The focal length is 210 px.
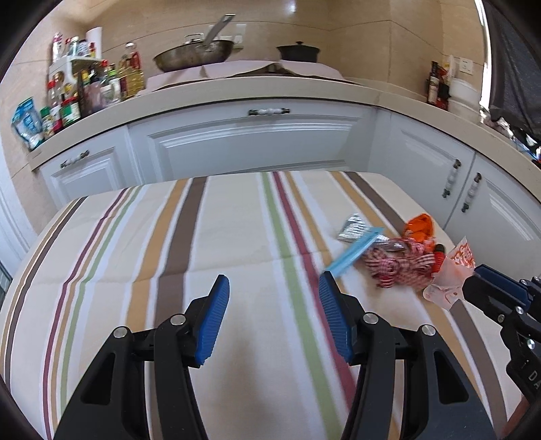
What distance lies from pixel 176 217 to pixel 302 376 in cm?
24.4

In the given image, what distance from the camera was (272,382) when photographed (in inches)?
4.63

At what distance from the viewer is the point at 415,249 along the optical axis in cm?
17.5

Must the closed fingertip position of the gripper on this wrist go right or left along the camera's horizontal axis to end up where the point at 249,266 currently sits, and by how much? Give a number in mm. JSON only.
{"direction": "left", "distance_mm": 23}

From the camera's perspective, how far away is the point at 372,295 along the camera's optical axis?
172 mm

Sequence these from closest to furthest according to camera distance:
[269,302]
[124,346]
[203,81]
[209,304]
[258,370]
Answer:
[124,346]
[209,304]
[258,370]
[269,302]
[203,81]

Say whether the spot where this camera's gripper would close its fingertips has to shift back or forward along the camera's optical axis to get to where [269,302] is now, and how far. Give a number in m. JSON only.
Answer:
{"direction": "forward", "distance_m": 0.040}

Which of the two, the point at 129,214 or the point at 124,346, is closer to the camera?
the point at 124,346

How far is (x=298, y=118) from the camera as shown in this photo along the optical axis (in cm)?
55.5

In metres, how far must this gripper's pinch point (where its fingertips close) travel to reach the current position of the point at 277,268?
0.070

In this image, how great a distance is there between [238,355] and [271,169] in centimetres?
57.4

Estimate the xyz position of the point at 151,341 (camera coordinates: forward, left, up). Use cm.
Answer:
(6.6, 5.1, -4.7)

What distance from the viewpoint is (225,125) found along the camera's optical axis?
505 mm

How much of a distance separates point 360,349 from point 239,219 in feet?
0.719

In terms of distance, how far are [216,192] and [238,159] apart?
0.994 feet

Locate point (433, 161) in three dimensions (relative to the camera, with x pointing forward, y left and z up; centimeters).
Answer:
(45.2, -47.1, 19.3)

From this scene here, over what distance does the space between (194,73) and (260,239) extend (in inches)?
23.67

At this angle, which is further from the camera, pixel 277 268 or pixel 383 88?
pixel 383 88

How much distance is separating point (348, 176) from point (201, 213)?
268 millimetres

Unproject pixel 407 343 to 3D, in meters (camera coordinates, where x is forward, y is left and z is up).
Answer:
(0.064, -0.057, -0.049)

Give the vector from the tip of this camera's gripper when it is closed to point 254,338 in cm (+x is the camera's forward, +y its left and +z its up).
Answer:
(1.4, 1.5, -5.2)

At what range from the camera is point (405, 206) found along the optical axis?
0.957ft

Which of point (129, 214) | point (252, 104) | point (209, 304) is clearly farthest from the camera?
point (252, 104)

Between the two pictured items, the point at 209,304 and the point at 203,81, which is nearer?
the point at 209,304

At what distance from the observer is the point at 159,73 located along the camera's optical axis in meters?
0.541

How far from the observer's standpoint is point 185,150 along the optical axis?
20.01 inches

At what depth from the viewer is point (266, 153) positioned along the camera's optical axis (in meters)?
0.595
